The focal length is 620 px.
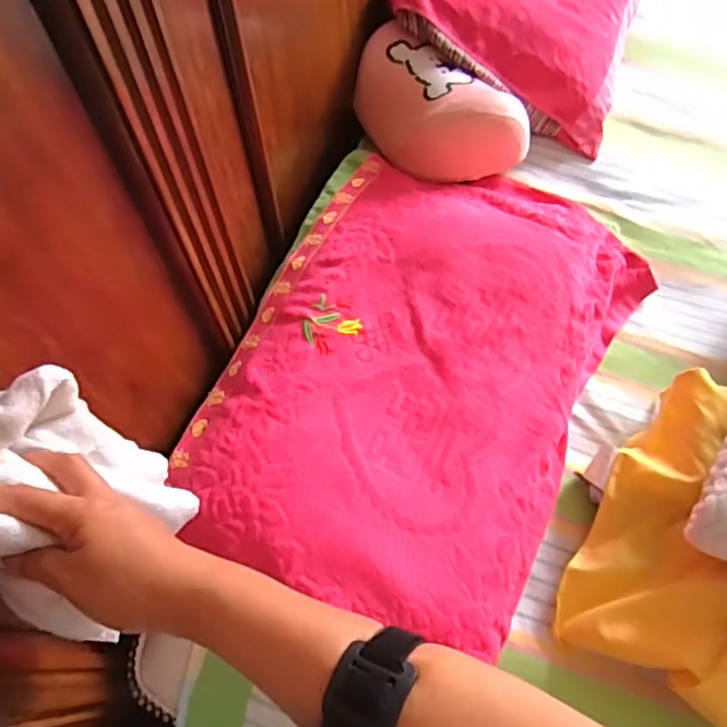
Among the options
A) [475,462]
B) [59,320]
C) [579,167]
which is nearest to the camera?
[59,320]

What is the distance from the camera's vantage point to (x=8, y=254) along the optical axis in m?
0.39

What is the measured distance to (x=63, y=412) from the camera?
42.4 centimetres

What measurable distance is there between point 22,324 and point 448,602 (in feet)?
1.42

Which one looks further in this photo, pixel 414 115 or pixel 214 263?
pixel 414 115

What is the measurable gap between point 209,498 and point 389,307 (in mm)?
298

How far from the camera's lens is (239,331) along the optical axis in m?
0.76

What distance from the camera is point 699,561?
58.9 centimetres

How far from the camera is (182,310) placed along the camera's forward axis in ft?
2.03

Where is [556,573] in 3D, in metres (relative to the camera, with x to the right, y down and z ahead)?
(0.209, 0.227, 0.672)

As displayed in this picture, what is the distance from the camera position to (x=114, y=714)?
0.63 metres

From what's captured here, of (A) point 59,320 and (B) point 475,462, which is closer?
(A) point 59,320

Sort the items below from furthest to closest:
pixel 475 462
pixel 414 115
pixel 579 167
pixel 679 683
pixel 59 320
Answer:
pixel 579 167 → pixel 414 115 → pixel 475 462 → pixel 679 683 → pixel 59 320

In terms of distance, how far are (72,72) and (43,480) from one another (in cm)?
25.1

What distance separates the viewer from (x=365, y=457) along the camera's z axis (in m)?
0.66

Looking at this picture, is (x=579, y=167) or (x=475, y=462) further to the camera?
(x=579, y=167)

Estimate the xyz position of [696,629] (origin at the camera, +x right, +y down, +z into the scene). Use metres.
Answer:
(0.305, 0.243, 0.563)

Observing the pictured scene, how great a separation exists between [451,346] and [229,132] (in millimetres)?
337

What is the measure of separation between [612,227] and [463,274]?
0.871 ft

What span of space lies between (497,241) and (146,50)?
0.48 meters

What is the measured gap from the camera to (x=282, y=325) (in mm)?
732

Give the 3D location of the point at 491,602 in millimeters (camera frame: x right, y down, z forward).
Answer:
(126, 233, 612)

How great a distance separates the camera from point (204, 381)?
0.72 meters
